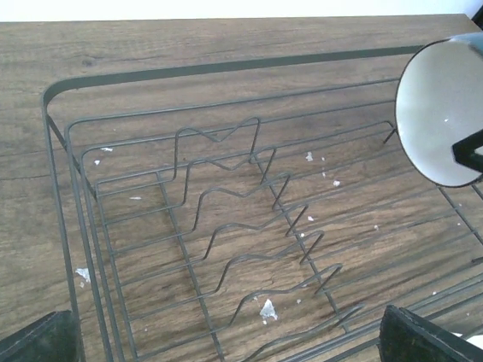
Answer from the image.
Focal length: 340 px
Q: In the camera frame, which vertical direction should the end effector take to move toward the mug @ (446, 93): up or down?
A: Up.
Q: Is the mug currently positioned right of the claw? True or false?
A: True.
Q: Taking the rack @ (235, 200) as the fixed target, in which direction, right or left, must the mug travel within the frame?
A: Left.
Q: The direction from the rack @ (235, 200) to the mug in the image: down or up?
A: Up.
